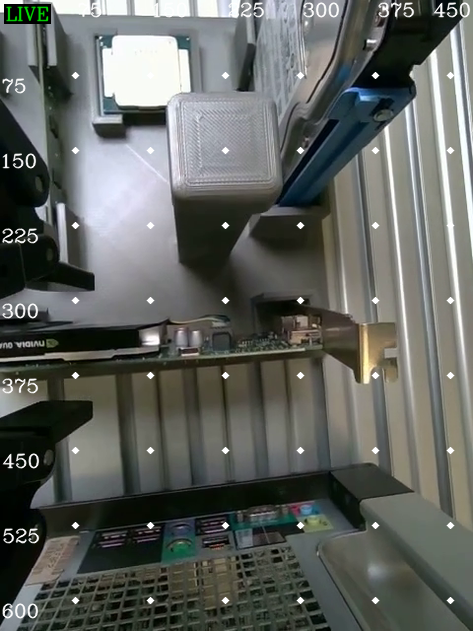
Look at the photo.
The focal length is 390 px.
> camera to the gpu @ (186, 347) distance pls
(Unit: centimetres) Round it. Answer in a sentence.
In this image, the depth of the gpu @ (186, 347) is roughly 16 cm.
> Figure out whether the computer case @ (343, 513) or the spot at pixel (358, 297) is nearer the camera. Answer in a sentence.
Between the spot at pixel (358, 297) and the computer case @ (343, 513), the lens is nearest to the computer case @ (343, 513).
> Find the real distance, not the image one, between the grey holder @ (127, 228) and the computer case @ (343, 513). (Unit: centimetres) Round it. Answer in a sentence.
Going straight from the grey holder @ (127, 228) to the computer case @ (343, 513) covers 20 cm.
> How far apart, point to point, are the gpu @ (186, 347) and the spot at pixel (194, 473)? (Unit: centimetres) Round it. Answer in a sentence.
The direct distance between the gpu @ (186, 347) and the spot at pixel (194, 473) works out to 11 cm.
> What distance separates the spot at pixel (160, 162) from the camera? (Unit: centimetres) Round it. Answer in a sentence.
The spot at pixel (160, 162) lies at roughly 23 cm from the camera.
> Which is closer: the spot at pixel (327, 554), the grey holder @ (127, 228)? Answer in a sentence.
Looking at the spot at pixel (327, 554) and the grey holder @ (127, 228), the camera sits closer to the spot at pixel (327, 554).
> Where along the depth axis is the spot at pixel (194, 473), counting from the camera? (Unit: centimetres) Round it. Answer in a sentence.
The estimated depth of the spot at pixel (194, 473) from the camera is 23 cm.
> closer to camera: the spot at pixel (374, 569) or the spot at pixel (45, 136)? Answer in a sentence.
Of the spot at pixel (374, 569) and the spot at pixel (45, 136), nearest the camera position is the spot at pixel (374, 569).
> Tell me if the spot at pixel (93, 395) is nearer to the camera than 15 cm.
no
